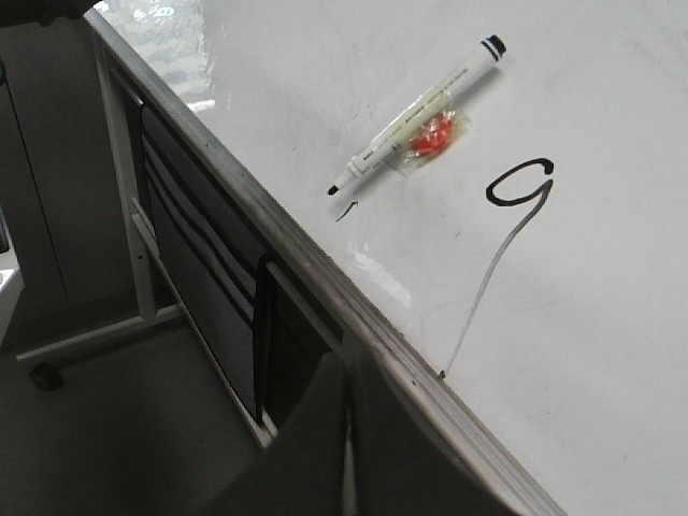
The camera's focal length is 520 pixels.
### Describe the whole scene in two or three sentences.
A marker pen and a small clear wrapper with something red inside lie on a shiny white tabletop, which also has a curved dark line drawn on it. The table has a metallic edge, and below it are a pale metal frame and a dark floor. A dark, blurry shape is in the foreground at the bottom.

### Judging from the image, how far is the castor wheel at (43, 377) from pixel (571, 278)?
124.7 cm

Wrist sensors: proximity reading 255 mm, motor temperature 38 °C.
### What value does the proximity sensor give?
The proximity sensor reads 255 mm.

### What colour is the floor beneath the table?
The floor is dark grey.

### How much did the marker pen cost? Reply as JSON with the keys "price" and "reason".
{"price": null, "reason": "The photo doesn't show what the marker pen cost."}

